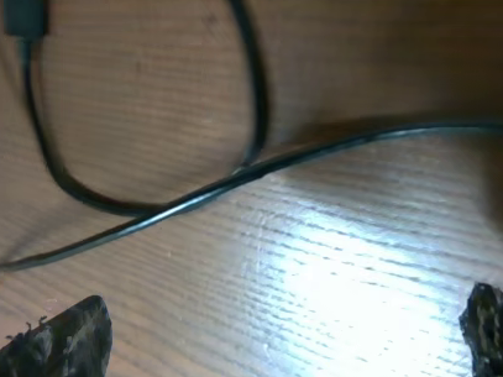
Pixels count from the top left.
(1) If we only count the gripper's forward direction, how far is the plug from the fingertips, in cm? Roughly is fine. Just the number.
Solution: 12
(2) what's the in-plane offset to the plug from the tool tip's line
(in cm) Roughly is fine.
Solution: 11 to the left / 6 up
